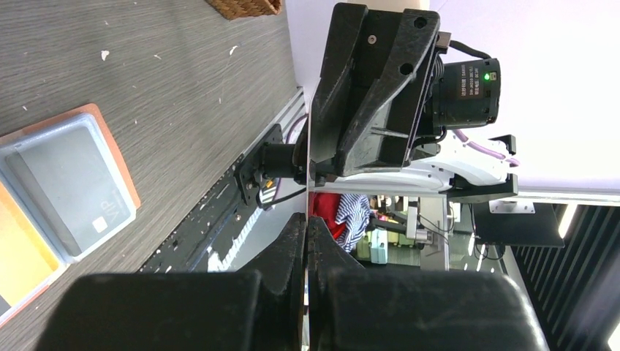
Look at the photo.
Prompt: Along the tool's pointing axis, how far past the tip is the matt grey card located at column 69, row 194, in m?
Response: 0.054

